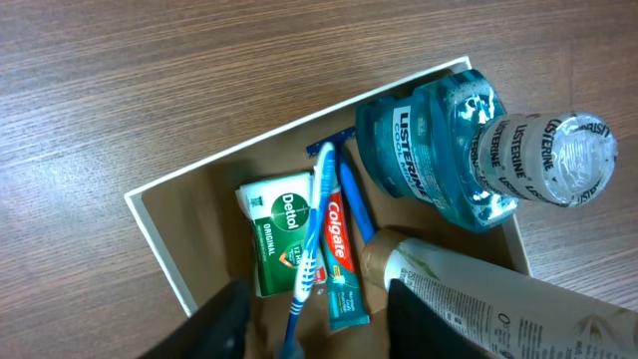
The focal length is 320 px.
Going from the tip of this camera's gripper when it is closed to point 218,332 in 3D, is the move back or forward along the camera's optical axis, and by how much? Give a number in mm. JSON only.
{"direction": "back", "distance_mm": 26}

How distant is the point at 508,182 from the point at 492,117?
0.121 feet

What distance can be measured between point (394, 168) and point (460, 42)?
152 mm

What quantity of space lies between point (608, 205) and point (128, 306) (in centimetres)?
46.0

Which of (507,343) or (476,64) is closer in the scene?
(507,343)

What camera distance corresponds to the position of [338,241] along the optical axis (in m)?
0.256

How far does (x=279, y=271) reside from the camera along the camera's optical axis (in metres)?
0.239

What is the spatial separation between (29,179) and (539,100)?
424 mm

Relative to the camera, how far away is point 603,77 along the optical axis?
1.011ft

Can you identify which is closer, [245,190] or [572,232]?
[245,190]

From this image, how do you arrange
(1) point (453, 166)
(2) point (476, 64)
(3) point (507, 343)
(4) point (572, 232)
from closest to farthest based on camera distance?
(1) point (453, 166)
(3) point (507, 343)
(2) point (476, 64)
(4) point (572, 232)

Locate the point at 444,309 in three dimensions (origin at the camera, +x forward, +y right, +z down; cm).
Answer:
(20.4, 7.9, 8.2)

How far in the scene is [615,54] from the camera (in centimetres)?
30.7

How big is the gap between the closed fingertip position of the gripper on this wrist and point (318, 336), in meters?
0.216

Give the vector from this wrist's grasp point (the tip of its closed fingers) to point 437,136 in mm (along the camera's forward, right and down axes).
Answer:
(50, 53, -53)

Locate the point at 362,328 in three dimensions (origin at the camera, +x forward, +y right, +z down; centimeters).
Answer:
(28.4, 3.7, 13.1)

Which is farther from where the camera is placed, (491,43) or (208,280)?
(491,43)

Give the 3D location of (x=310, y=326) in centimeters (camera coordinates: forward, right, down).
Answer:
(28.2, -0.8, 12.8)

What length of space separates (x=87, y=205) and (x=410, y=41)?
0.283 metres

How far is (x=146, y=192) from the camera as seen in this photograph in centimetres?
15.9

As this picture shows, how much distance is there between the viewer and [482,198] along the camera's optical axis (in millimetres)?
142

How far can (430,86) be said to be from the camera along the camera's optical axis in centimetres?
15.0

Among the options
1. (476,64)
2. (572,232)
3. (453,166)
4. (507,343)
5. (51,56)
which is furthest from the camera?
(572,232)

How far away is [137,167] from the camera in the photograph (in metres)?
0.241

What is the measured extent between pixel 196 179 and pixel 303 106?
0.100m

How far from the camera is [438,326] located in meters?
0.065

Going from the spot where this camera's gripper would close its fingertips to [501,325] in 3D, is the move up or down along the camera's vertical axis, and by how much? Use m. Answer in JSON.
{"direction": "down", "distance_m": 0.048}
